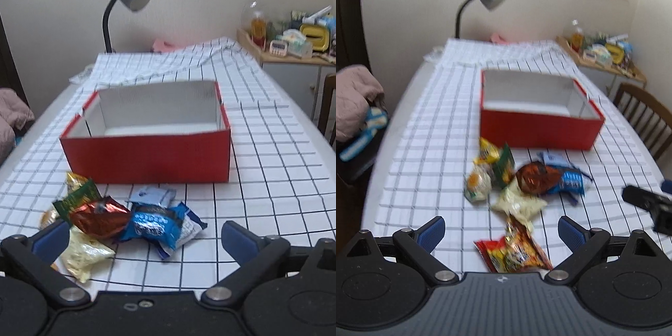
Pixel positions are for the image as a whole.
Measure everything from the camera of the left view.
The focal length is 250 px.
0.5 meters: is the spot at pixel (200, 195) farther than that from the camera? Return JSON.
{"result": false}

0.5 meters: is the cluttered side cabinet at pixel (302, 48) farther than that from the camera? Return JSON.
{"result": true}

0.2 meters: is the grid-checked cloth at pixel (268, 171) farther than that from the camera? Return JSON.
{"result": true}

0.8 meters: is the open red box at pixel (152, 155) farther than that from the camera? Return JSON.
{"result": false}

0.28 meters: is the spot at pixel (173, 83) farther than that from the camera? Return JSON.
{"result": true}

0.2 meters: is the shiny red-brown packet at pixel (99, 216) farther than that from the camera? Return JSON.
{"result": true}

